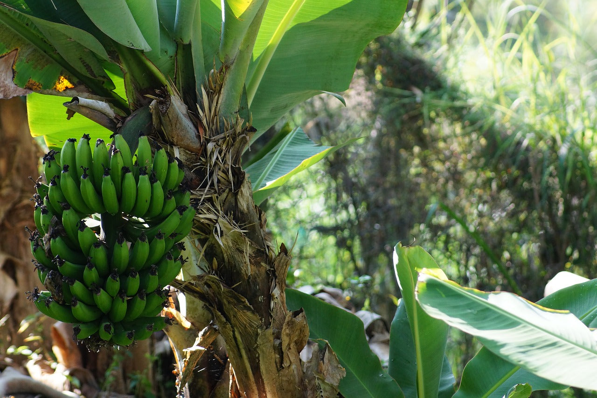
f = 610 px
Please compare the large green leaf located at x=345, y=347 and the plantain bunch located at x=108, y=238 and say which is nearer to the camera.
The closer one is the plantain bunch.
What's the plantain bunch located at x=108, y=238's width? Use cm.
Around 33.9 centimetres, I'd say.
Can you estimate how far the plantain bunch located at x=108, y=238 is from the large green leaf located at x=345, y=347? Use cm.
That's roughly 80.6 centimetres.
